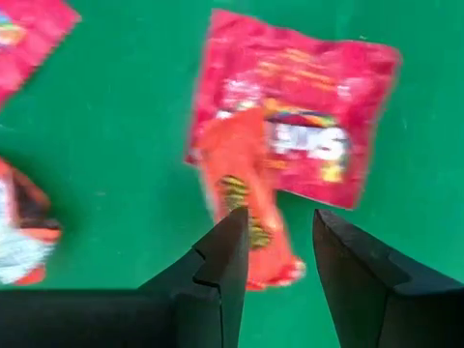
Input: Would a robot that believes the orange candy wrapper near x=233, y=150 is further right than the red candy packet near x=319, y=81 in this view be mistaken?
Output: yes
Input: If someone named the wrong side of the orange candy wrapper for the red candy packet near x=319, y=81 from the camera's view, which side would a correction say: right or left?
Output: right
